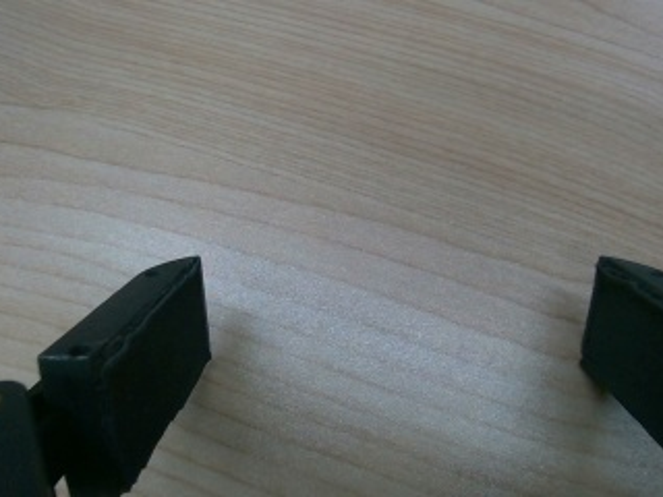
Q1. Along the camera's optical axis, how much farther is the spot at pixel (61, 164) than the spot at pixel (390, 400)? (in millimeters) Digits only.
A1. 30

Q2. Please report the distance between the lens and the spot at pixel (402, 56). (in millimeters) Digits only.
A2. 132

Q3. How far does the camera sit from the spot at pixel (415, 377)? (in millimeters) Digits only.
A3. 99

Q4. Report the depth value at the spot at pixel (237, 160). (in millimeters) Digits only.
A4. 123

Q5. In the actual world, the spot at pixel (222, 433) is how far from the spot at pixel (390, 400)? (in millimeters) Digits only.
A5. 37

